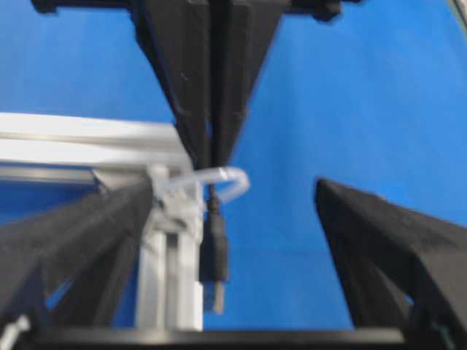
Determine the length of the plug at 214,244. Use cm. Leave out the unit.
4.8
If I'm looking through this camera, how far away is the plug at 214,244 in cm? Leave out the unit.
19.0
